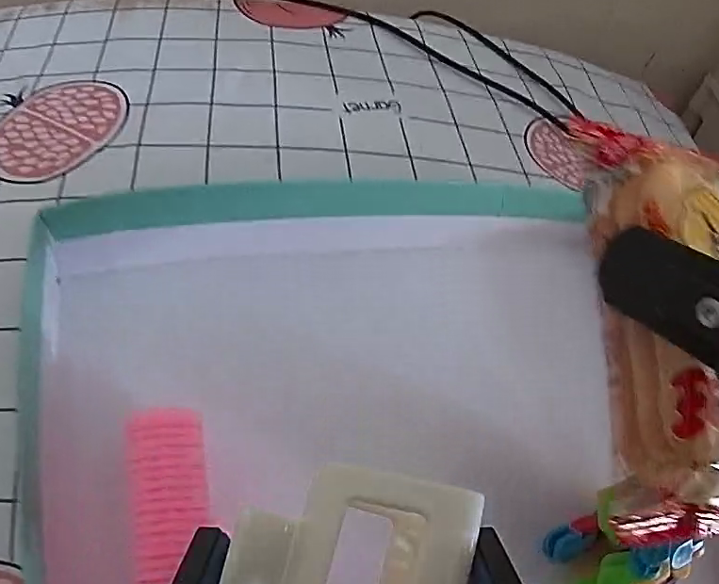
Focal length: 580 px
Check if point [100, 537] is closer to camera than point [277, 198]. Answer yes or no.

yes

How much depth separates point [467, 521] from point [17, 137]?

The gap is 0.112 meters.

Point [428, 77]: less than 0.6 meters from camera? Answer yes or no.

yes

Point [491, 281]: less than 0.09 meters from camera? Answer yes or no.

no

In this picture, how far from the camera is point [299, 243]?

Somewhere near 0.204 meters.

